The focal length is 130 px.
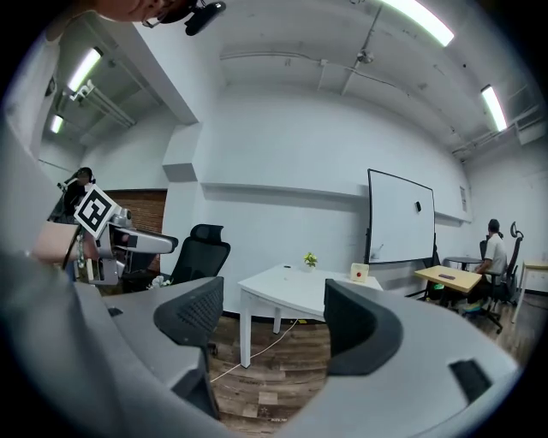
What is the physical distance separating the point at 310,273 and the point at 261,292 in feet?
1.607

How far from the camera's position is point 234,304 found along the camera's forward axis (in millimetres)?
1252

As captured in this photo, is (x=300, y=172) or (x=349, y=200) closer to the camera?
(x=300, y=172)

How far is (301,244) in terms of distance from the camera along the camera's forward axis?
4.267ft

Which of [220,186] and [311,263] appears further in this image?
[220,186]

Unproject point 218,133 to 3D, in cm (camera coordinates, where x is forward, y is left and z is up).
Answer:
(125.7, 63.8, 96.7)

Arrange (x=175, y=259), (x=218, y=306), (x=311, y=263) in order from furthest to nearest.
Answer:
(x=175, y=259) → (x=311, y=263) → (x=218, y=306)

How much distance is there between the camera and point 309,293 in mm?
607

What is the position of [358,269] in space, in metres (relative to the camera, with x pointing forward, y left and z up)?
(0.802, -0.601, -0.371)

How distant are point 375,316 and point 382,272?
1.842 metres

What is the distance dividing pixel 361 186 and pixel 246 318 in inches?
60.62

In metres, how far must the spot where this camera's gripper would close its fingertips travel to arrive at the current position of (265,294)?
0.577

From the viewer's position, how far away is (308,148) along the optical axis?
123.6 centimetres

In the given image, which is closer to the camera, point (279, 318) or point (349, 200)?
point (279, 318)

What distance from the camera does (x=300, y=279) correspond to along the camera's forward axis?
809mm

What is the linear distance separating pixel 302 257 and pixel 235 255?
2.303ft

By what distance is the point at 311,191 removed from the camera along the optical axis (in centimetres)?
124.3

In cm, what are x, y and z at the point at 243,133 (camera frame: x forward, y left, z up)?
(125.3, 34.0, 91.7)

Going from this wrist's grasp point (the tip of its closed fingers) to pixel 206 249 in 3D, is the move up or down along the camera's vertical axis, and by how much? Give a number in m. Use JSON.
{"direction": "down", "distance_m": 0.212}

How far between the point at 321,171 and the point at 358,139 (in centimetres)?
73.4

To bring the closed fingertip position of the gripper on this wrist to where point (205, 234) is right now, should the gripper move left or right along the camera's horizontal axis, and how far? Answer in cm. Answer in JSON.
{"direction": "left", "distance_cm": 59.0}

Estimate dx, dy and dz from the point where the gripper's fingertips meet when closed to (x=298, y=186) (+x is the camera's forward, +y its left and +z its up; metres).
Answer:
(1.085, -0.230, 0.351)

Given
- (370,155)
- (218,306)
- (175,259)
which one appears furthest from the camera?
(370,155)

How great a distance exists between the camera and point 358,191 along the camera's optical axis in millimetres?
1192

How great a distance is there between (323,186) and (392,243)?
2.932 ft

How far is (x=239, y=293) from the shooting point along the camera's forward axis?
125.9 cm

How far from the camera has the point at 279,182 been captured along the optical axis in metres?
1.194
